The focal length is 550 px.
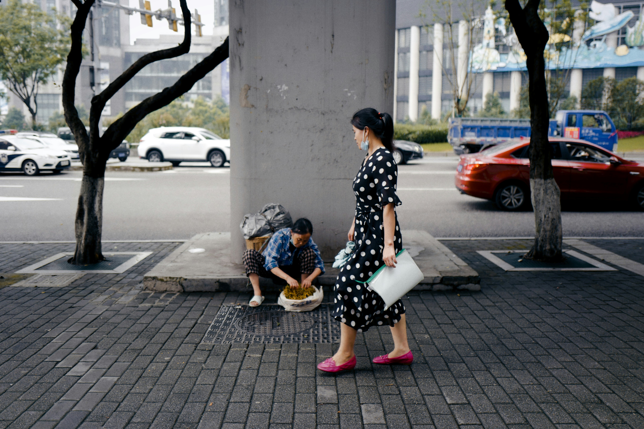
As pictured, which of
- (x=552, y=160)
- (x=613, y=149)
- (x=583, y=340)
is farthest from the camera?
(x=613, y=149)

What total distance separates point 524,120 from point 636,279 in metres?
15.7

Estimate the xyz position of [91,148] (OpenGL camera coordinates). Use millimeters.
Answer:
(-2836, 813, -6555)

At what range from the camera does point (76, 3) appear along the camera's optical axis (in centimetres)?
667

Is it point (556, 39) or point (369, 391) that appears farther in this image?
point (556, 39)

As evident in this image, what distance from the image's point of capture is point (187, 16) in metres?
7.18

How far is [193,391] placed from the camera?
138 inches

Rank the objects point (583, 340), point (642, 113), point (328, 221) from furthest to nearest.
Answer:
point (642, 113), point (328, 221), point (583, 340)

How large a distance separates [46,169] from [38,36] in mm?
18003

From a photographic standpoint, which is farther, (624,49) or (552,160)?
(624,49)

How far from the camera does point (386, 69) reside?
235 inches

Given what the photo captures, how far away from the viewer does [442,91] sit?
60.4m

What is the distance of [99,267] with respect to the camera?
6.59 m

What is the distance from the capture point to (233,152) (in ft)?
19.8

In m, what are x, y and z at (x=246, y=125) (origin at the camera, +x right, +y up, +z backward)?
(-0.83, 0.98, -5.94)

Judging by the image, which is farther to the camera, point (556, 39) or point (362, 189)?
point (556, 39)

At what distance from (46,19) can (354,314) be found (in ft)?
115

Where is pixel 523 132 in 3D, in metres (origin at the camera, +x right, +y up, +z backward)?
(7.46, 3.07, -20.55)

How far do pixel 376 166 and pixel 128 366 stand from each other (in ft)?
7.38

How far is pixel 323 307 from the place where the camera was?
17.1 feet

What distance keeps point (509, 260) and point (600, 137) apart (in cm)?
1633

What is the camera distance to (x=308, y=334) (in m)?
4.54

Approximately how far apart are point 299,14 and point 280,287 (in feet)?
9.55
